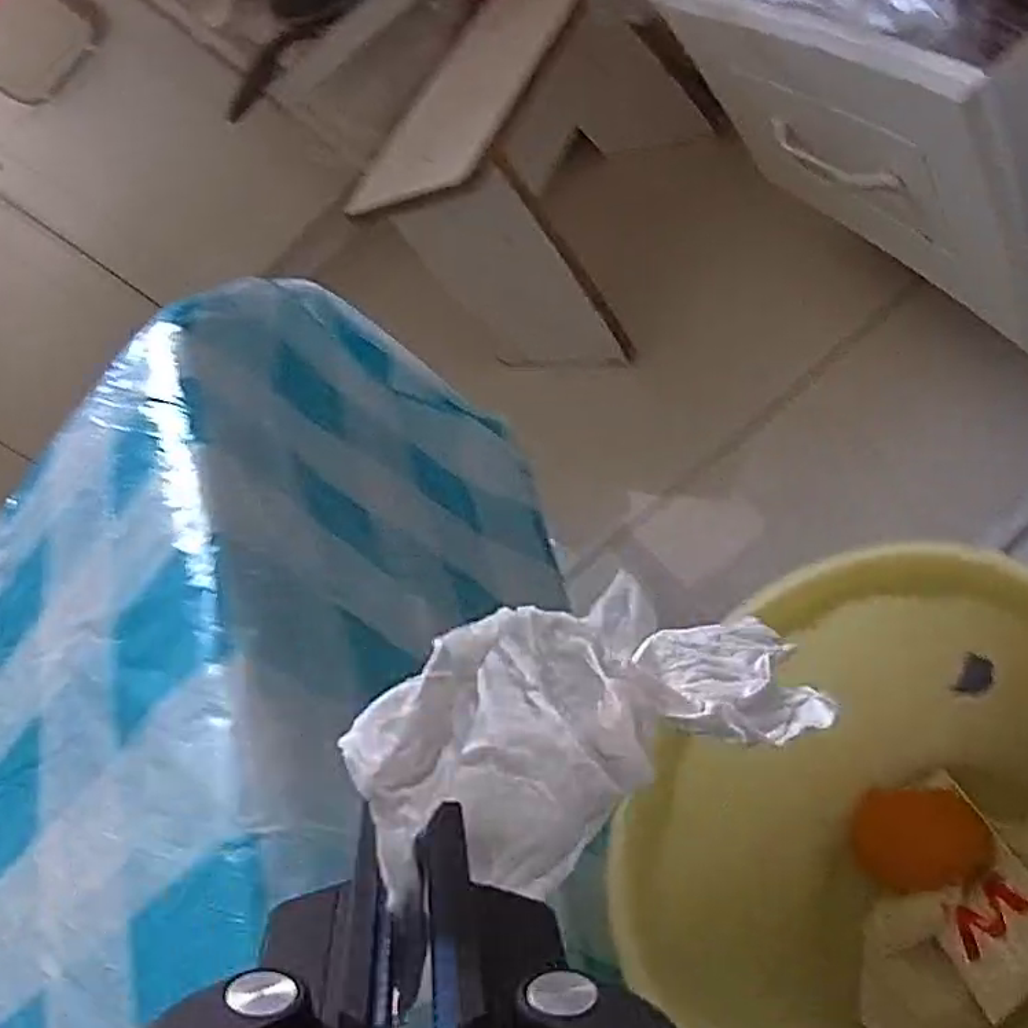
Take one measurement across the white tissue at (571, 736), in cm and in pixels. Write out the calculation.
Real span ≈ 3.5 cm
Endpoints: (496, 614), (614, 806)
Span in the image = √((614 − 496)² + (806 − 614)²) = 225 px
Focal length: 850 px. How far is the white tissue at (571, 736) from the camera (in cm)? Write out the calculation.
Depth = focal length × real span / span in the image = 850 × 3.5 / 225 = 13.2 cm
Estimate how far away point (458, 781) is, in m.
0.122
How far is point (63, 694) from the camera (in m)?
0.294
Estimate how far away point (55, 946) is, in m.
0.232
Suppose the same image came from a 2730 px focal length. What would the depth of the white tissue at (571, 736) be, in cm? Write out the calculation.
Depth = focal length × real span / span in the image = 2730 × 3.5 / 225 = 42.5 cm
